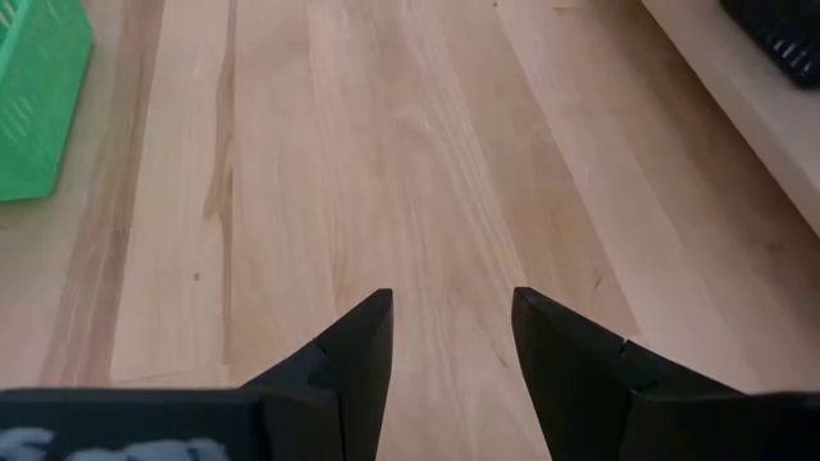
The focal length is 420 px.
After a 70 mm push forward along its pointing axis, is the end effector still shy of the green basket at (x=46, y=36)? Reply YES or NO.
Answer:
YES
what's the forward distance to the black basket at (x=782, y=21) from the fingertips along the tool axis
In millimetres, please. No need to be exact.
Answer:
Measured along the approach axis, the fingertips are short of the black basket at (x=782, y=21) by 154 mm.
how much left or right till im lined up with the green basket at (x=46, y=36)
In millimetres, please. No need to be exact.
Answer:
The lateral move that lines the hand up with the green basket at (x=46, y=36) is 195 mm left.
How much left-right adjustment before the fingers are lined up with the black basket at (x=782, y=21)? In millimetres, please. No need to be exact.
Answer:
Measured left/right from the fingertips, the black basket at (x=782, y=21) sits 189 mm right.
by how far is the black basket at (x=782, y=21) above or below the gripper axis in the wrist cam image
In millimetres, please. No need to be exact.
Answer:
In gripper coordinates, the vertical delta from the gripper's pointing axis to the black basket at (x=782, y=21) is 84 mm up.
